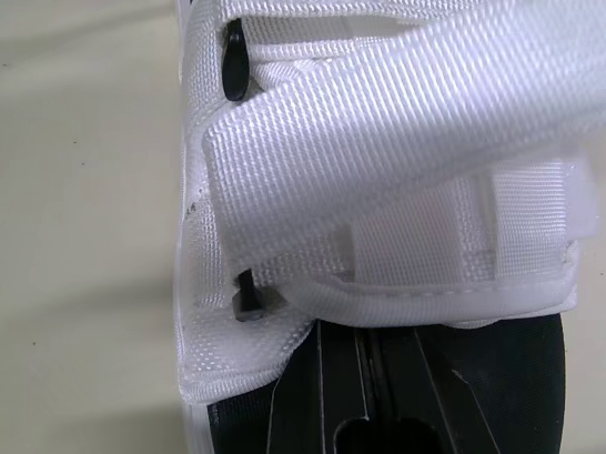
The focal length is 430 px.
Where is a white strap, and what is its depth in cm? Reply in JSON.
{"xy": [509, 77], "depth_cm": 5.6}
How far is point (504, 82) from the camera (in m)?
0.056
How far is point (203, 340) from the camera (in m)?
0.081
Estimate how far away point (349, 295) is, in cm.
7.0
